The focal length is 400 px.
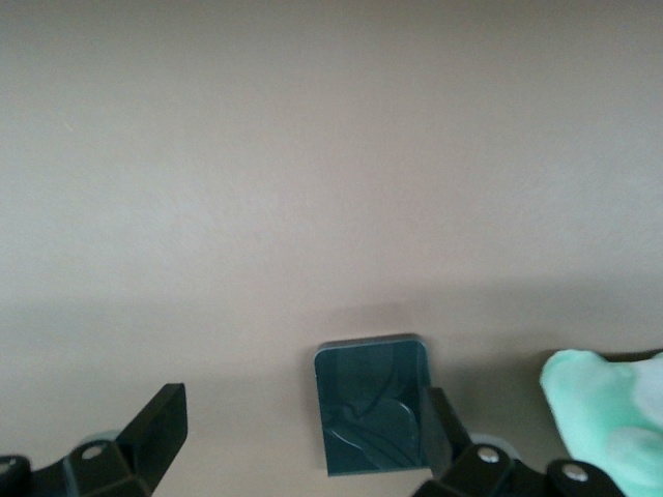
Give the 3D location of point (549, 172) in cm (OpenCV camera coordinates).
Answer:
(14.0, -5.1, 25.9)

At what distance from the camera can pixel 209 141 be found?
0.276 m

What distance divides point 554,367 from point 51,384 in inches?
13.44

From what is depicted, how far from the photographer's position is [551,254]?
0.850 feet

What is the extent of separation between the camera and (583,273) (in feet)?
0.844

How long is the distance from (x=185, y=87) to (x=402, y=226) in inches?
7.01

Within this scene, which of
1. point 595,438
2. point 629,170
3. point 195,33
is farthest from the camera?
point 195,33

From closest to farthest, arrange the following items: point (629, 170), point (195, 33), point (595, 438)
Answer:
1. point (595, 438)
2. point (629, 170)
3. point (195, 33)

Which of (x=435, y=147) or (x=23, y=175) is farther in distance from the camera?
(x=23, y=175)

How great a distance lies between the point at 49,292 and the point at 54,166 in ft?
0.298

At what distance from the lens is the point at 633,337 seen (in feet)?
0.837

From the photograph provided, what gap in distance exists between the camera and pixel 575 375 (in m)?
0.224

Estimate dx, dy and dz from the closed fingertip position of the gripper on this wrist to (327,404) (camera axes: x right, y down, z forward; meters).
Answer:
(0.007, 0.043, 0.102)

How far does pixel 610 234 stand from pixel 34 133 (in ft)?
1.320

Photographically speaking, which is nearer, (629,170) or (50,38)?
(629,170)

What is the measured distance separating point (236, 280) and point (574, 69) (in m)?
0.263

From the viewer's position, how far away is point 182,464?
10.90 inches

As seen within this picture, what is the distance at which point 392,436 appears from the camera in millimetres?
263

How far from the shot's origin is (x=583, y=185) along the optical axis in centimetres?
25.8

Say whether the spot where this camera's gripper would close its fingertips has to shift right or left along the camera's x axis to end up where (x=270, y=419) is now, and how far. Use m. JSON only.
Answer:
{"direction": "left", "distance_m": 0.032}

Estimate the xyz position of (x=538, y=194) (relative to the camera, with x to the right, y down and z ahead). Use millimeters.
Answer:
(133, -37, 260)

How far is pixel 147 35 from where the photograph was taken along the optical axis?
0.280m

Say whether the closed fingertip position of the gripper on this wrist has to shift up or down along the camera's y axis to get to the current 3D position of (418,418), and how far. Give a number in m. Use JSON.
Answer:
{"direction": "down", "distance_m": 0.051}

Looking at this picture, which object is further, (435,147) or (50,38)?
(50,38)

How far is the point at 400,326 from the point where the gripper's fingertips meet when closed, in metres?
0.117

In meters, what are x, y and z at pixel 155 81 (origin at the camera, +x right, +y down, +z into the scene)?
(-0.125, -0.119, 0.279)

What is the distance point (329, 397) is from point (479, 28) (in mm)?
264
